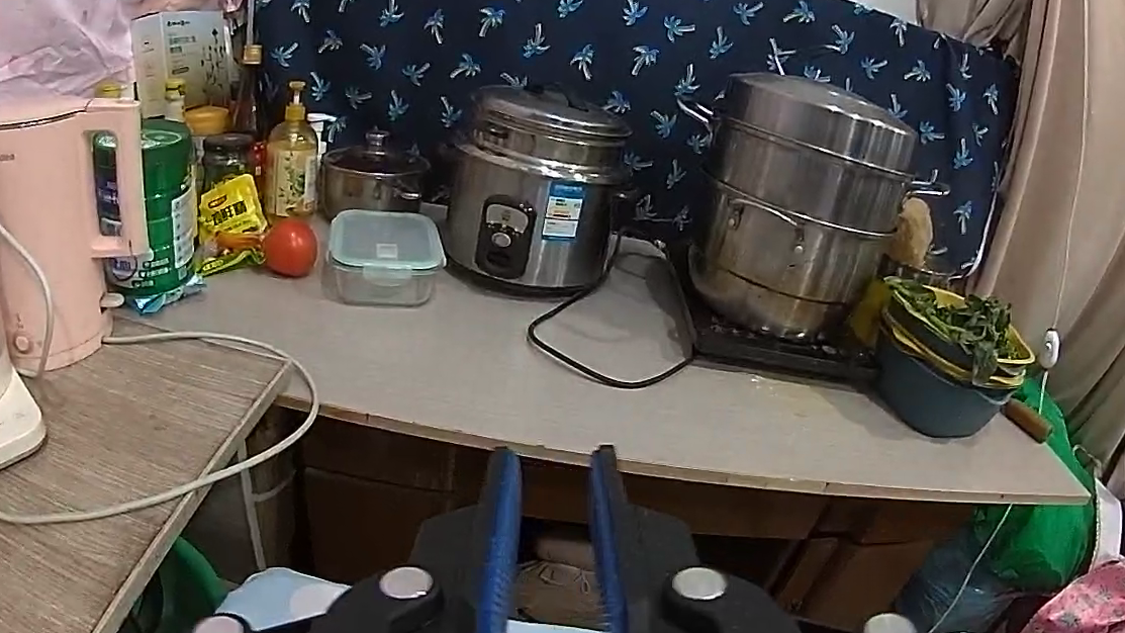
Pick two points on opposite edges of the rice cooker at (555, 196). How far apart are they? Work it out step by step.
Physical size ≈ 23.7 cm
Edge pixels: (450, 181), (620, 206)
Apparent size = √((620 − 450)² + (206 − 181)²) = 172 px
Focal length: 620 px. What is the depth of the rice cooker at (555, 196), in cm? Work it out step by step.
Depth = focal length × physical size ÷ apparent size = 620 × 23.7 ÷ 172 = 85.4 cm
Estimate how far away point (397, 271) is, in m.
0.73
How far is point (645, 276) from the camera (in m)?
1.02
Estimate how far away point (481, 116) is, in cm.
80.4
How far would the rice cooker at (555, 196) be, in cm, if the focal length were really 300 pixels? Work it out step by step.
Depth = focal length × physical size ÷ apparent size = 300 × 23.7 ÷ 172 = 41.3 cm
